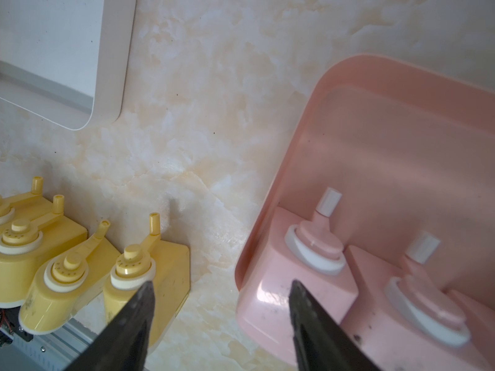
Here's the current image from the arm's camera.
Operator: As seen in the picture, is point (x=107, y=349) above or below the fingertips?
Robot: below
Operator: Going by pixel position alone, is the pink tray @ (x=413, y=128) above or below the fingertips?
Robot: above
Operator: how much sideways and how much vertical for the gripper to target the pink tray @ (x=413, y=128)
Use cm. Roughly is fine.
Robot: 14 to the right, 5 up
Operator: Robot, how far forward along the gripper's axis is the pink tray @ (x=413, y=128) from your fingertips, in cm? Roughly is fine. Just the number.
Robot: 9
